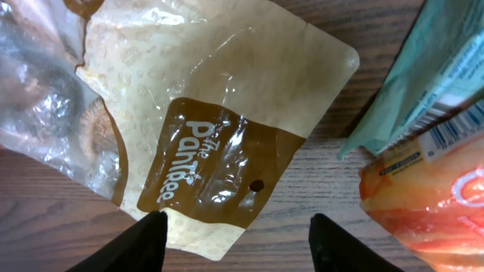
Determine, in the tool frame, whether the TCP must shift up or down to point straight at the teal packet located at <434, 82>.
up
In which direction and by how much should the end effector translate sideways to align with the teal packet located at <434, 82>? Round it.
right: 6 cm
